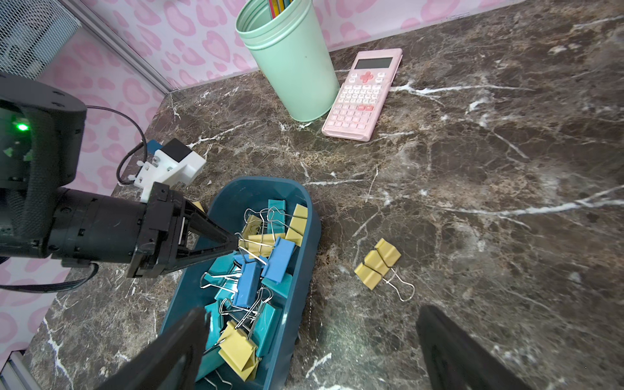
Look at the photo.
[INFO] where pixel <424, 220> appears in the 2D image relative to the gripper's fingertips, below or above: above
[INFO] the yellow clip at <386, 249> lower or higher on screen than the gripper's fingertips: higher
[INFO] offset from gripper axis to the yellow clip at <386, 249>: 84mm to the right, 70mm down
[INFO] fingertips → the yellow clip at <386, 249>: 169mm
